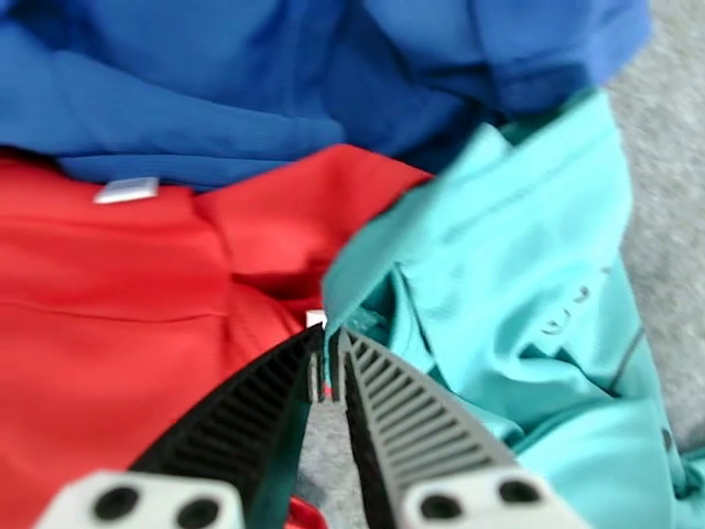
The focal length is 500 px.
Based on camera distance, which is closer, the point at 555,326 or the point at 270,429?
the point at 270,429

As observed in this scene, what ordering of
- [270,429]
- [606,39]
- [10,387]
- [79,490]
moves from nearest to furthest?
1. [79,490]
2. [270,429]
3. [10,387]
4. [606,39]

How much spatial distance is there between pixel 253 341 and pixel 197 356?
23 mm

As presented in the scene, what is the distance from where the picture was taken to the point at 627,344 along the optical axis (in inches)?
7.15

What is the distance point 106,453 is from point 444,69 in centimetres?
15.5

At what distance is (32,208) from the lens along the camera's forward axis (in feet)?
0.448

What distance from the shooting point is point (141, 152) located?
14.4 centimetres

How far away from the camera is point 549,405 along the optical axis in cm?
17.6

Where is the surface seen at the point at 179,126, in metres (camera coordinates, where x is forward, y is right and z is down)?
(0.141, -0.049, -0.039)

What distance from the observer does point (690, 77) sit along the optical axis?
197 millimetres

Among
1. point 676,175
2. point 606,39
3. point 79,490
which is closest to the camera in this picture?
point 79,490

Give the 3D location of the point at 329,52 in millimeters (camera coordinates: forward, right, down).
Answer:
(174, -8, -74)

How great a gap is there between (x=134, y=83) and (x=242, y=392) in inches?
3.65

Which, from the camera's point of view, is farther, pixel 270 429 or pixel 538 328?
pixel 538 328

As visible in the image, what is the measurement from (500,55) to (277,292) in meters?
0.106

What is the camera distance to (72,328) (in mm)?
133

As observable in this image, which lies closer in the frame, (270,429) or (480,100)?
(270,429)

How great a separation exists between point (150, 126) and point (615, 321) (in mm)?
168

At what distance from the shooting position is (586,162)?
0.492 feet

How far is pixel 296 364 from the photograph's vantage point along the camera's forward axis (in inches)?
4.53

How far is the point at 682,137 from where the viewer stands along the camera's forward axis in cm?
19.9

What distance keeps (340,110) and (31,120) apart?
9.4 cm

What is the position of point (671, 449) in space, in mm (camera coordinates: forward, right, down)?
(192, 123, 71)
